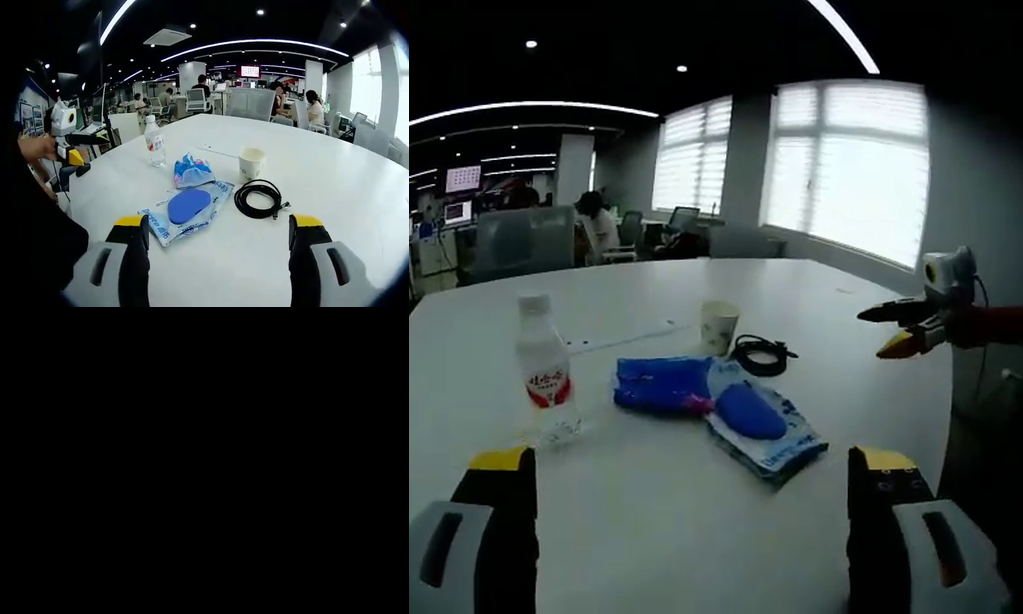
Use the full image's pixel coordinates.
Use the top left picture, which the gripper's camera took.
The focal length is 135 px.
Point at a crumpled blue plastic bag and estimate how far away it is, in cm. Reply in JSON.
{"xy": [192, 170], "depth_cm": 33.7}
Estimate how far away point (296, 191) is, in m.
0.328
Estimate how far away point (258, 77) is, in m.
2.907
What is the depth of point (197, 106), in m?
3.073
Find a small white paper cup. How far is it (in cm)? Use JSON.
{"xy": [251, 162], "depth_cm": 32.8}
